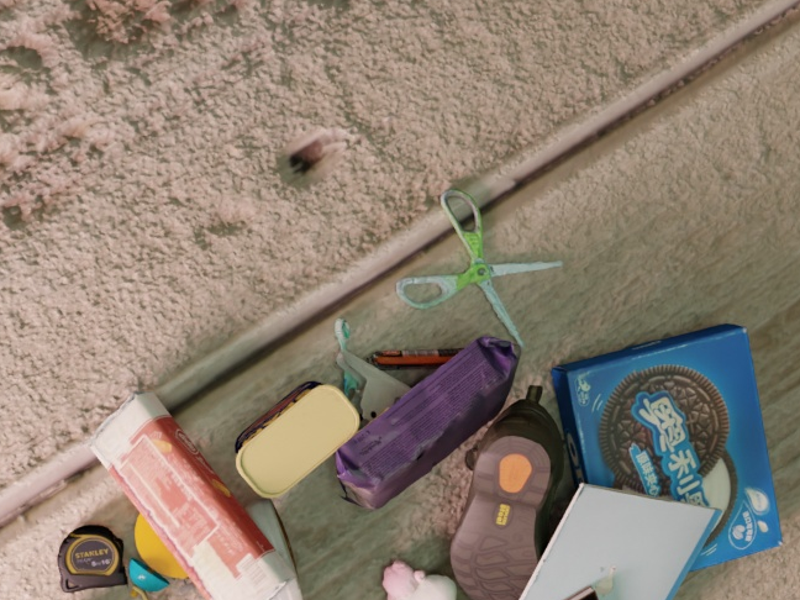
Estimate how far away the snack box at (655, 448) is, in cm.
115.5
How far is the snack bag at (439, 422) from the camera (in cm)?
105.6
